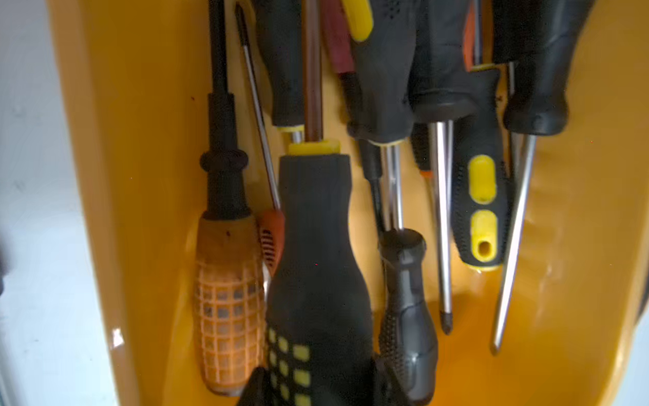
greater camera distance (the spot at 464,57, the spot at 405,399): spot at 464,57
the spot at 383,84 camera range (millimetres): 97
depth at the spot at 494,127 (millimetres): 137
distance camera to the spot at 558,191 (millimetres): 131
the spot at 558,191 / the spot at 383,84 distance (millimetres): 84
